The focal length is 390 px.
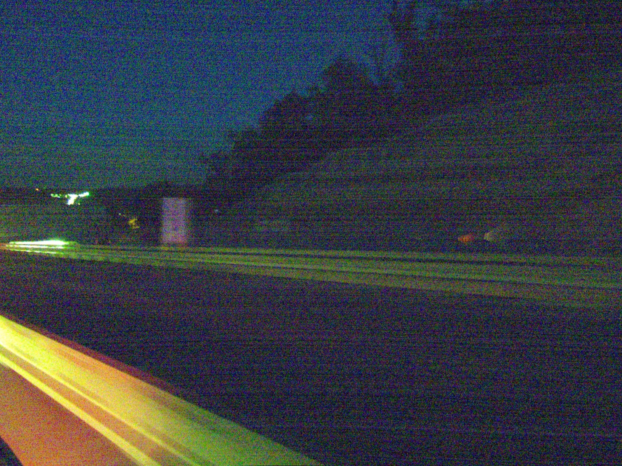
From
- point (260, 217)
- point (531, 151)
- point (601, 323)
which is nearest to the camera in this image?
point (601, 323)

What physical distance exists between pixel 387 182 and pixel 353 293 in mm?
43892

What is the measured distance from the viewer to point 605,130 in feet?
131

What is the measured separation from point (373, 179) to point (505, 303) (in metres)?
46.0

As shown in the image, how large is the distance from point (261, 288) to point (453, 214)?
132 ft

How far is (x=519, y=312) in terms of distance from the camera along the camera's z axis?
23.7 feet

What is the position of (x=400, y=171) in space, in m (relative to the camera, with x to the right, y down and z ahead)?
(11.48, -7.77, 50.92)

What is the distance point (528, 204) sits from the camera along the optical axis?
4201 centimetres

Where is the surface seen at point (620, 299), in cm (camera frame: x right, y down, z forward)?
(582, 121, 773)

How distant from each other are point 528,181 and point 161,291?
4226 cm

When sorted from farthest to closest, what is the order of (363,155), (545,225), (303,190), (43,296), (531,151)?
(303,190), (363,155), (531,151), (545,225), (43,296)

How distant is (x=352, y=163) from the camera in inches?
2197

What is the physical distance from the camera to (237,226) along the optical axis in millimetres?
69300

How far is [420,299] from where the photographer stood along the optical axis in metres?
8.63

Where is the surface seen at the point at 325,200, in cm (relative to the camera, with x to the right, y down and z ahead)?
(213, -465, 5692)

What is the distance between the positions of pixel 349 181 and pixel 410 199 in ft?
30.5

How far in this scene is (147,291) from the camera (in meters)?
10.4

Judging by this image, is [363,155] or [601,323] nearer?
[601,323]

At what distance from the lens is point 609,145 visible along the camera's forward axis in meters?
38.8

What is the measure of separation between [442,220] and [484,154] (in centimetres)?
843

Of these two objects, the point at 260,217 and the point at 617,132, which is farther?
the point at 260,217

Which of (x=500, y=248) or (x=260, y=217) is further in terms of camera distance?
(x=260, y=217)

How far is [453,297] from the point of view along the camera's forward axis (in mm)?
8927
